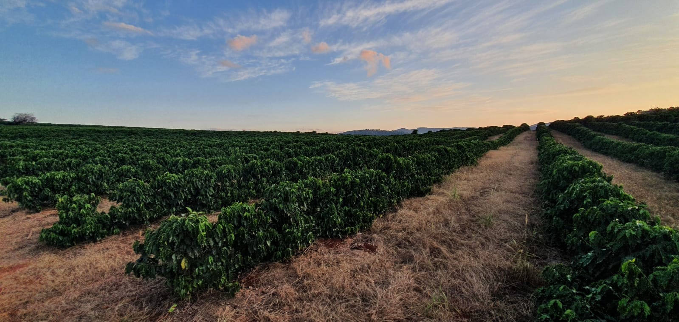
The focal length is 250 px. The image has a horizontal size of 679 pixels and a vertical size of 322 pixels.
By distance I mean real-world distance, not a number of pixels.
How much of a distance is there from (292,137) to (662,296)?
40497 millimetres

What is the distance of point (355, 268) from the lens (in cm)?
475

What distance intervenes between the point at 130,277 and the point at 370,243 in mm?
4843

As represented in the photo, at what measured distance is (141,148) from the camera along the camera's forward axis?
66.6ft

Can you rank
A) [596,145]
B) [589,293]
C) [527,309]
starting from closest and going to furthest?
[589,293], [527,309], [596,145]

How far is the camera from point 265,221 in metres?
4.91

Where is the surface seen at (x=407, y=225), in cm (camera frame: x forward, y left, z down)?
(654, -179, 169)

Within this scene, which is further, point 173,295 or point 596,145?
point 596,145

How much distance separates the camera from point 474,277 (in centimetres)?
433

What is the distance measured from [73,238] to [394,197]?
8475mm

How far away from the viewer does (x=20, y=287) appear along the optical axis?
4523 millimetres

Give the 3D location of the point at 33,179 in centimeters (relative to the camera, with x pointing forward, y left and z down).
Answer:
(809, 993, 61)

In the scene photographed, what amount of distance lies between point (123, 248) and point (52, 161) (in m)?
10.4

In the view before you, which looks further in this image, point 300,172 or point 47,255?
point 300,172

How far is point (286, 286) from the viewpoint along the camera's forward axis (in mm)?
4270

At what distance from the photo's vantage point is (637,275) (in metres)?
2.54

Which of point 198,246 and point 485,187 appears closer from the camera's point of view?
point 198,246

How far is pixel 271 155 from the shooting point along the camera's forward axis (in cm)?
1529

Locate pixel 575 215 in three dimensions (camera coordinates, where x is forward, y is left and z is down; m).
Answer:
(4.16, -3.93, 0.91)

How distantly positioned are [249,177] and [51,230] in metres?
5.29

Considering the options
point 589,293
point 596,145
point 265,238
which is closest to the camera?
point 589,293

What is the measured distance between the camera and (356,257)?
5.16 m

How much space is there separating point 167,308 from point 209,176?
4869mm
